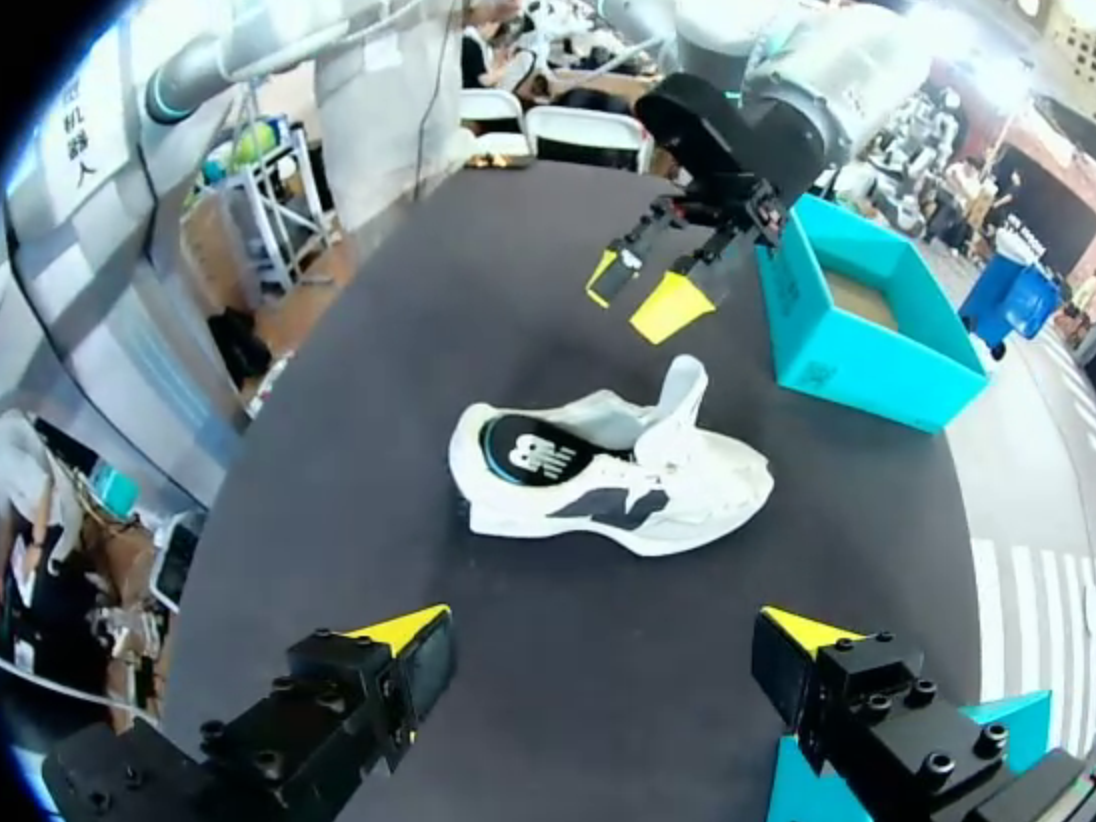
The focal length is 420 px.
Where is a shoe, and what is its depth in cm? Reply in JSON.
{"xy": [619, 473], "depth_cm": 30.3}
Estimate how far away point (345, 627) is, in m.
0.305
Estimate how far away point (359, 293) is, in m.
0.510
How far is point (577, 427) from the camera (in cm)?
34.4
